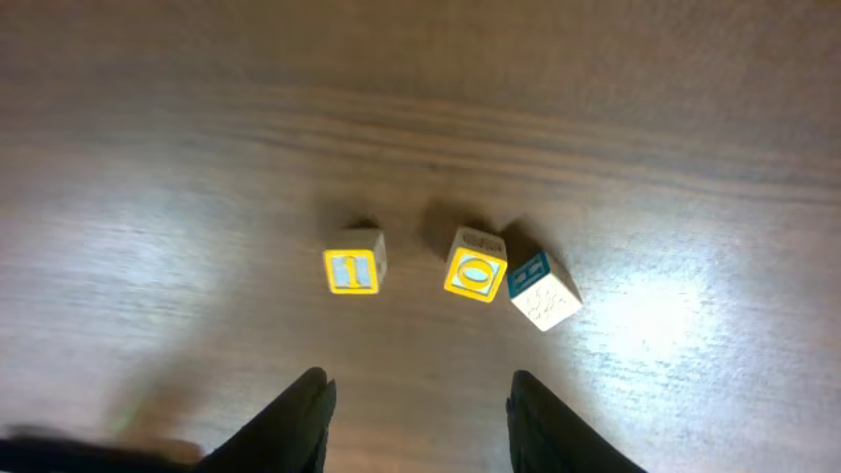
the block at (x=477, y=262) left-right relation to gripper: right
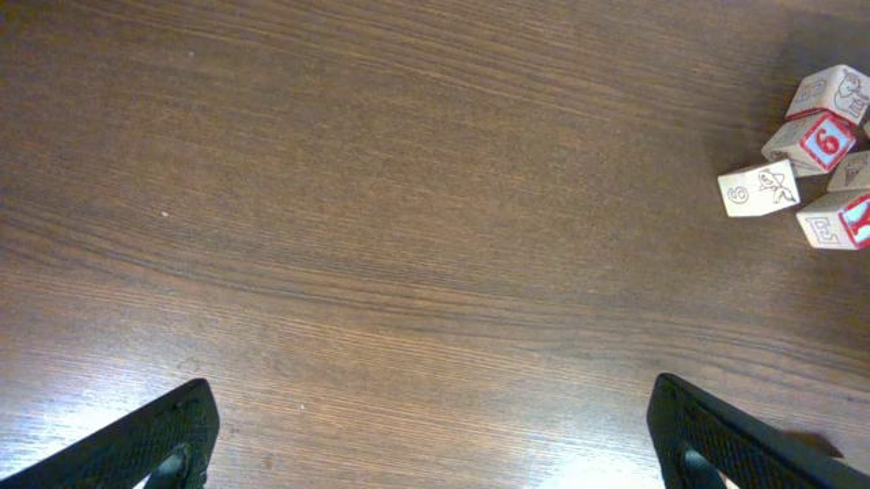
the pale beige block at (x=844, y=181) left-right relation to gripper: right
